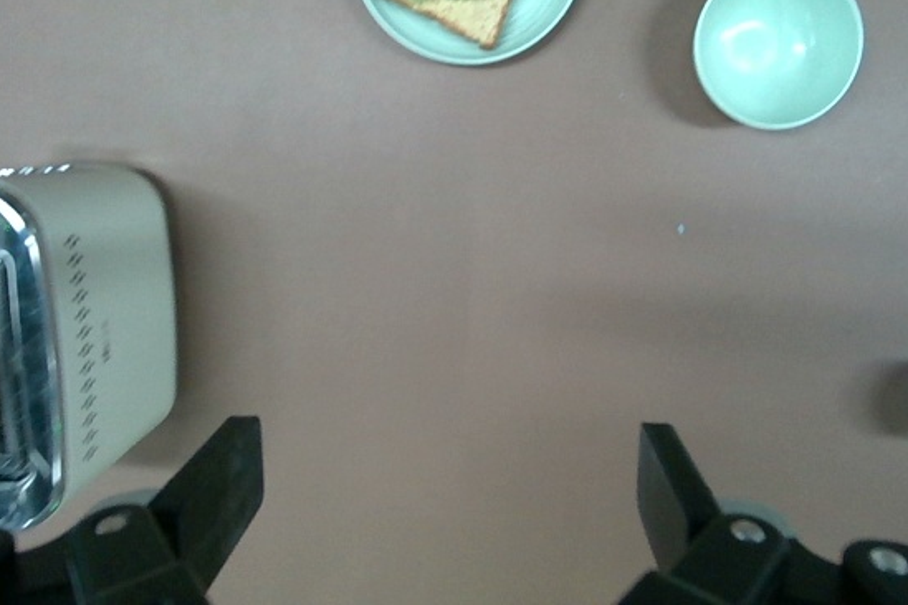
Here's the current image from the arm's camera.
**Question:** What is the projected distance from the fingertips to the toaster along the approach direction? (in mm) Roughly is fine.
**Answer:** The toaster: 274 mm.

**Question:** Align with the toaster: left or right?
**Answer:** From what I can see, left.

